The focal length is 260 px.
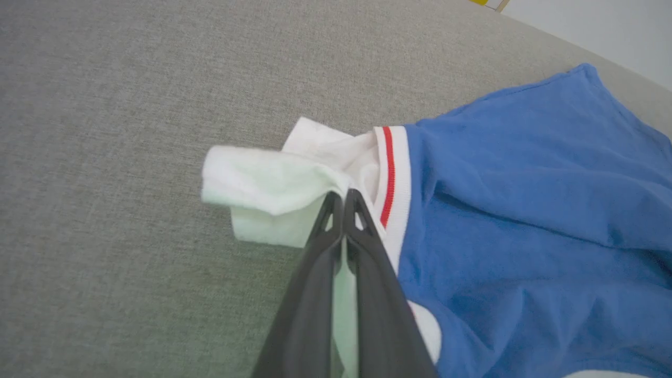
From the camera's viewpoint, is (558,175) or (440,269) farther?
(558,175)

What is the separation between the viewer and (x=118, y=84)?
14.5cm

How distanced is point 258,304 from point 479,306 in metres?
0.111

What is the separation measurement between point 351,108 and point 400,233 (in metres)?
0.089

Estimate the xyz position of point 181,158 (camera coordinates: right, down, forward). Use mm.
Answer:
(-82, -11, 136)

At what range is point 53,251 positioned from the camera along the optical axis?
108mm

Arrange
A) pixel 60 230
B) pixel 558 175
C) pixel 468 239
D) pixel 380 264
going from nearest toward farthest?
pixel 380 264 → pixel 60 230 → pixel 468 239 → pixel 558 175

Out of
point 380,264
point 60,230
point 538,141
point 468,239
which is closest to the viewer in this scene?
point 380,264

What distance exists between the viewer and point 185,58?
0.161 m

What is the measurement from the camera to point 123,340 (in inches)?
4.08

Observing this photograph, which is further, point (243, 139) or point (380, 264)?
point (243, 139)

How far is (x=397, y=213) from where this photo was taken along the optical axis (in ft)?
0.430

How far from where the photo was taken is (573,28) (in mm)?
952

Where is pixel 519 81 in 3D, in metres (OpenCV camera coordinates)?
(0.172, -0.091, 0.233)

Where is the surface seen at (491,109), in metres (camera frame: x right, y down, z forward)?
(0.123, -0.054, 0.198)

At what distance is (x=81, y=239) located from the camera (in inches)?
4.43

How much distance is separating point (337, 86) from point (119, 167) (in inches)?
5.32

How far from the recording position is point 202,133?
0.471ft

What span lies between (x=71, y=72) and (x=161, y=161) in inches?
3.27

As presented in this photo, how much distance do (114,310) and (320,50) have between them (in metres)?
0.192

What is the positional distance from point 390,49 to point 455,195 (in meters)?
0.131

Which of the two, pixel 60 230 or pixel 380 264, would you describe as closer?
pixel 380 264

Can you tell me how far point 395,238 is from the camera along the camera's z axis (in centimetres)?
12.8
